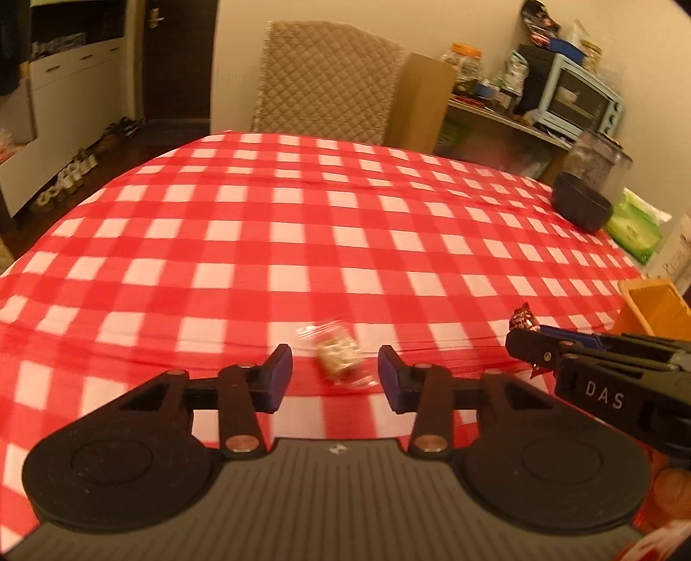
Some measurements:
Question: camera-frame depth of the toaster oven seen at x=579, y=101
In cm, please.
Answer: 84.4 cm.

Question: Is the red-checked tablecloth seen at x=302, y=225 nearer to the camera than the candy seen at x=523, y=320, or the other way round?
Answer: The candy.

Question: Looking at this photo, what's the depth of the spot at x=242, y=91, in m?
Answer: 1.041 m.

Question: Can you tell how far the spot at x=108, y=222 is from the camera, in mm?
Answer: 241 mm.

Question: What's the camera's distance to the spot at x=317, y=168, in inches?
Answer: 14.6 in.

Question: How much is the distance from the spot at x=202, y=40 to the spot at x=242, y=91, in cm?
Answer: 170.1 cm.

